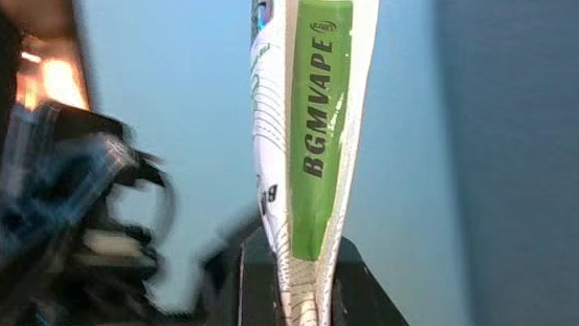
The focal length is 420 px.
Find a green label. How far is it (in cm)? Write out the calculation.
Pixel: (320, 84)
Edges: (308, 259), (326, 1)
Size in pixels = √((326 - 308)² + (259 - 1)²) = 259 px
Physical size ≈ 5.2 cm
Depth = focal length × physical size / size in pixels = 420 × 5.2 / 259 = 8.4 cm
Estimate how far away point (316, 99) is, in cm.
8.5
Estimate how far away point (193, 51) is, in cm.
48.1
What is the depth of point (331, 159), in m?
0.08
